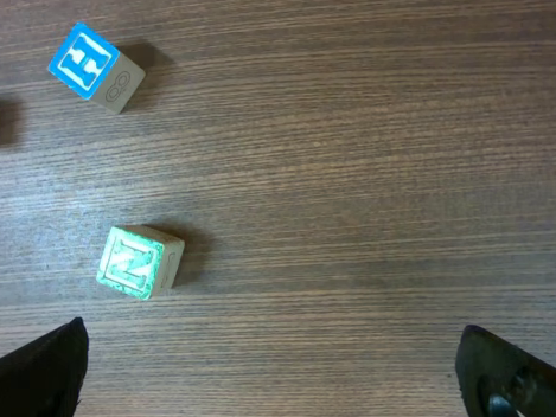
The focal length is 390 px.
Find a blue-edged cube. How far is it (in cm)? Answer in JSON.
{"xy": [103, 77], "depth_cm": 19.1}
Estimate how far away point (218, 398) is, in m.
0.212
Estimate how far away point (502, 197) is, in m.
0.196
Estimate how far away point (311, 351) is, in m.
0.206
